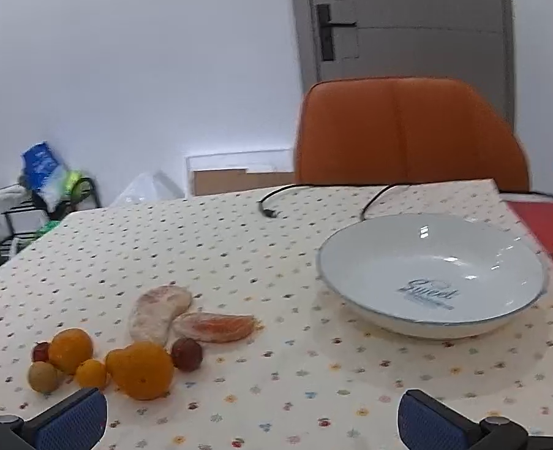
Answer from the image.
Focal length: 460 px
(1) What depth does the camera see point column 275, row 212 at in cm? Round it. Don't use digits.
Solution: Sixty-three centimetres.
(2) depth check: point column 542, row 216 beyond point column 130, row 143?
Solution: No.
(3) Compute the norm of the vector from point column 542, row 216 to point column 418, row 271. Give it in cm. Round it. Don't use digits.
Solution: Twenty-eight centimetres.
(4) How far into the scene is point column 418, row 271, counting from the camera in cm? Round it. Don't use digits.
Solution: Forty-four centimetres.
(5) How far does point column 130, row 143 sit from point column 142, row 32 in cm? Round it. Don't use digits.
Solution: Fifty-one centimetres.
